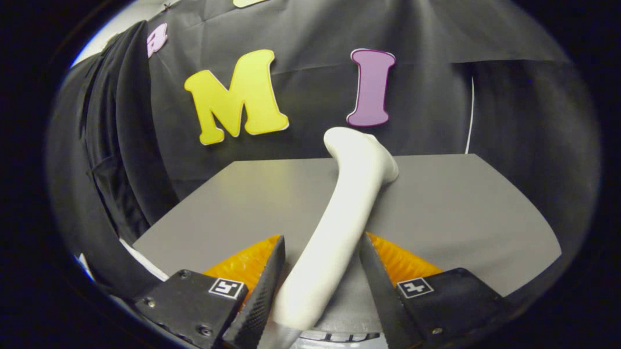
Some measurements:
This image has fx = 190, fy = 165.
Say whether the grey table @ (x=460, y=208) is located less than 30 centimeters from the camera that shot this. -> Yep
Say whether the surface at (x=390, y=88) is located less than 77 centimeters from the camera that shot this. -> Yep
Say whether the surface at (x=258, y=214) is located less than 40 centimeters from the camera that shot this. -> Yep
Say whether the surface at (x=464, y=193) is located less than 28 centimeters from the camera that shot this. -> Yep
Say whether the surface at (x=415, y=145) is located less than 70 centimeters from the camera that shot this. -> Yep
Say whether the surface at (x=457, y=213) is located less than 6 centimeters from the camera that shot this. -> Nope
